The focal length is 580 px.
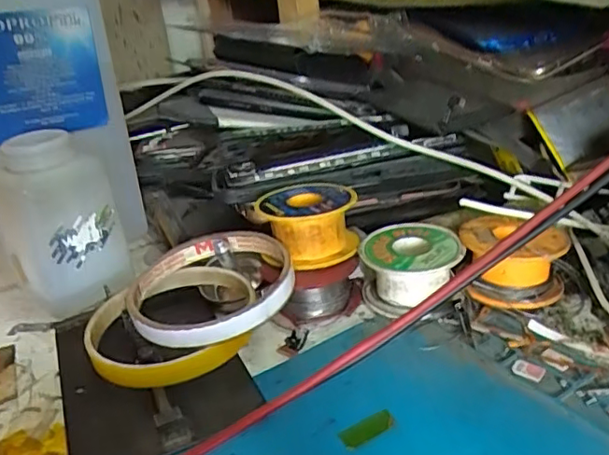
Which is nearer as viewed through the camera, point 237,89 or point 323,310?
point 323,310

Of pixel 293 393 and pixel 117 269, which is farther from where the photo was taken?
pixel 117 269

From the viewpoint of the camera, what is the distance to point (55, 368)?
0.286 m

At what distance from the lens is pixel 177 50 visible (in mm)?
574

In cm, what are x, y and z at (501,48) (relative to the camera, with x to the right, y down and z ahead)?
(12.0, -11.0, 35.4)

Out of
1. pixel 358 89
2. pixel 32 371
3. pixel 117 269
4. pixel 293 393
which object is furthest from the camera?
pixel 358 89

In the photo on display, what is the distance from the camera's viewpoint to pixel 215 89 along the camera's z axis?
408 mm

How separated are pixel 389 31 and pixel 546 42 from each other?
0.098 metres

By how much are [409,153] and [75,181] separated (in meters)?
0.189

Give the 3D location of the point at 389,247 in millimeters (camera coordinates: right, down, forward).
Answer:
(44, 10, 301)

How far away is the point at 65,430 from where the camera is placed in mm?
246

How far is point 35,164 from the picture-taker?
0.294m

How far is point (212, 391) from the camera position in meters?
0.255

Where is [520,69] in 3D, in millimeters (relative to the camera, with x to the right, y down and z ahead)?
(134, -98, 360)

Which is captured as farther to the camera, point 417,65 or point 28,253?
point 417,65

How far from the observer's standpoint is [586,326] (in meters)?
0.274

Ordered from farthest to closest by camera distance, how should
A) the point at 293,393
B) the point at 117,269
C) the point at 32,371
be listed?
1. the point at 117,269
2. the point at 32,371
3. the point at 293,393

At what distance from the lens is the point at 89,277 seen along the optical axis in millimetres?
324

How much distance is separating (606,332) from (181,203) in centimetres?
26.5

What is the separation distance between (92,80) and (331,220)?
7.35 inches

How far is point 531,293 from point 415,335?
0.063 metres

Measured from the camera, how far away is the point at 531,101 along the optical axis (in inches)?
14.63

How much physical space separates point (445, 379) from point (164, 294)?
0.521 ft
